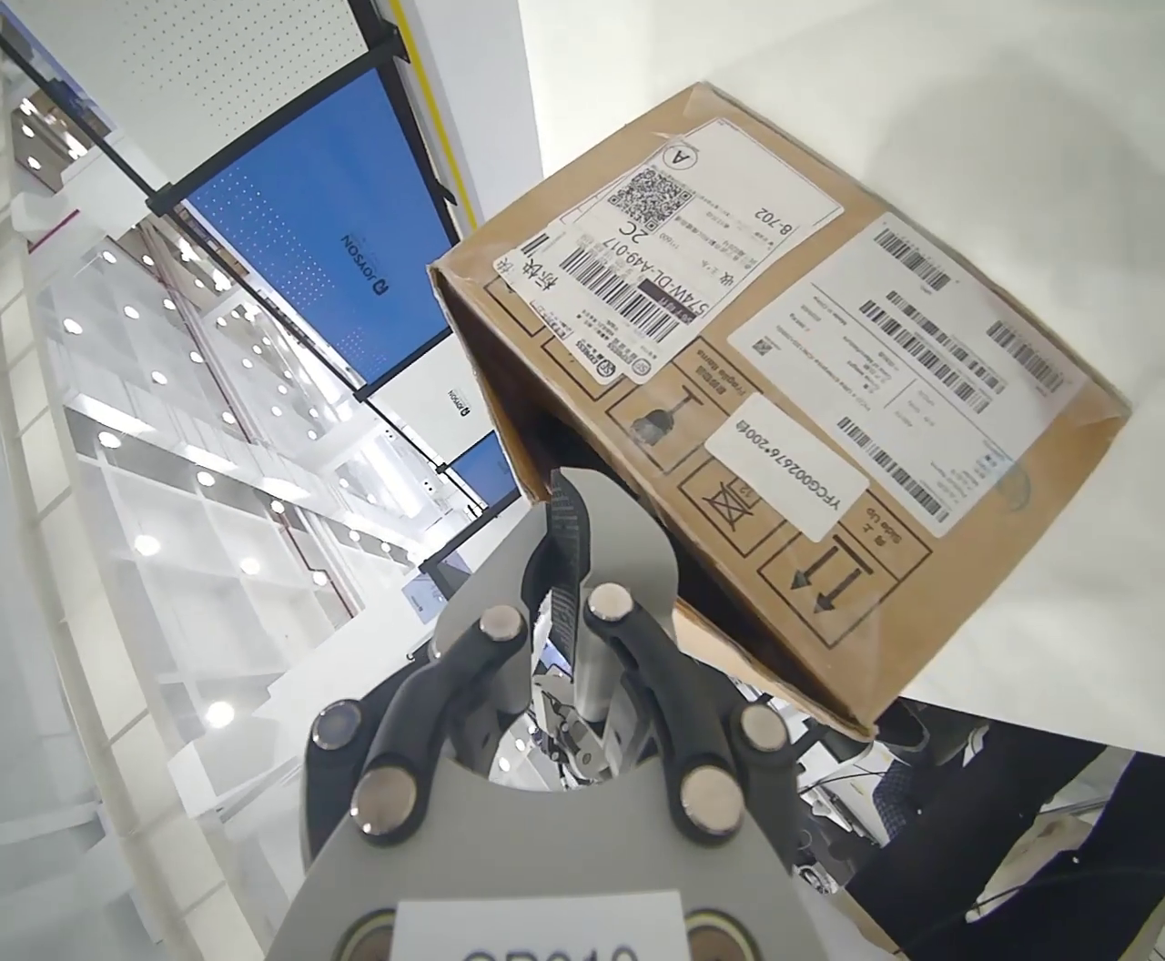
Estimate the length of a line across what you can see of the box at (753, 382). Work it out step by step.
Actual size ≈ 22.8 cm
Endpoints: (523, 198), (1001, 580)
Size in the image = √((1001 - 523)² + (580 - 198)²) = 612 px
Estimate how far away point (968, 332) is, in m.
0.152
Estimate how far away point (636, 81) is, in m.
0.238
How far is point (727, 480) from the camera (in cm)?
14.8
